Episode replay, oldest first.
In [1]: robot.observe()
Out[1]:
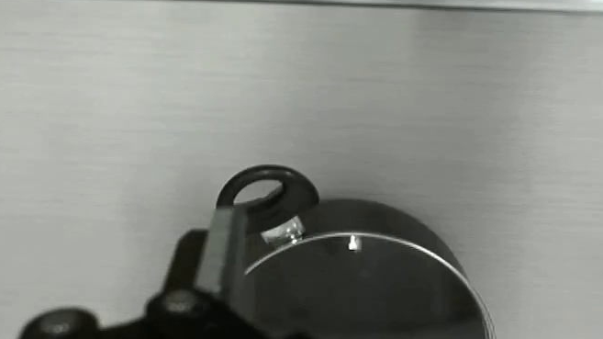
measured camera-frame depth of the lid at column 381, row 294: 0.556 m
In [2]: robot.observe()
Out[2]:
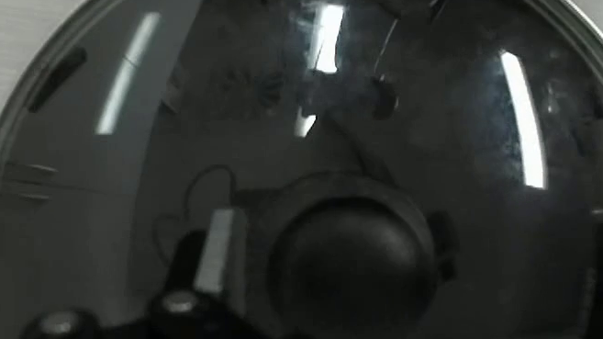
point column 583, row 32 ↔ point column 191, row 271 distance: 0.161 m
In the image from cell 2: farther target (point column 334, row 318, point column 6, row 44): Point column 6, row 44
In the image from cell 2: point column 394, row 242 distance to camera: 0.179 m
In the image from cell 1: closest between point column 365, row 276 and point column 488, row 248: Point column 365, row 276
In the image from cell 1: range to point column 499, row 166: 0.632 m
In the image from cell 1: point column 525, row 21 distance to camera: 0.590 m
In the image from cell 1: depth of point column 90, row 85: 0.621 m
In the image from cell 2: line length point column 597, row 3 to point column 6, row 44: 0.309 m
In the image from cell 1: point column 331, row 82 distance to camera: 0.612 m
